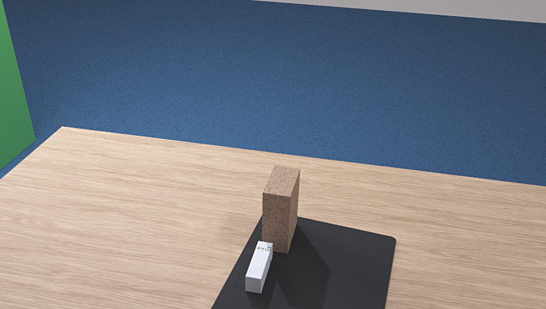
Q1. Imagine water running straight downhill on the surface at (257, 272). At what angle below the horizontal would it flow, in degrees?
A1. 0

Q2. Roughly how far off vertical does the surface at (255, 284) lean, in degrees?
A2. 0

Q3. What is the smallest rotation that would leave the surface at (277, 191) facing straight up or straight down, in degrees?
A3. 2

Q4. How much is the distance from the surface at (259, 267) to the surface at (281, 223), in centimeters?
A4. 8.5

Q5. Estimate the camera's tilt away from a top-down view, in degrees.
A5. 59

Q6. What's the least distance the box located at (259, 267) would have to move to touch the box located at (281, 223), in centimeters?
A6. 1.4

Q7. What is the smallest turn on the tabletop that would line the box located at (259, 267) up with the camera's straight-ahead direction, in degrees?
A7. 11

